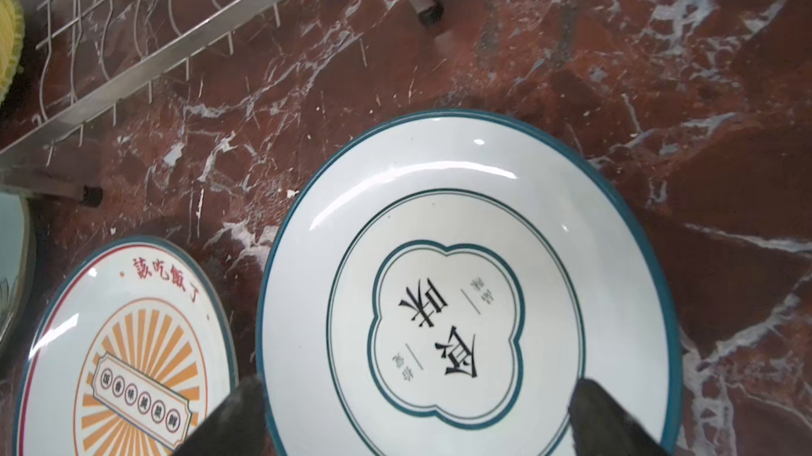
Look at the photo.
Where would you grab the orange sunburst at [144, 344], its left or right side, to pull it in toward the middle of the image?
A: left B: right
B: right
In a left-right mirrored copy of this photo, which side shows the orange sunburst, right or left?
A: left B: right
B: right
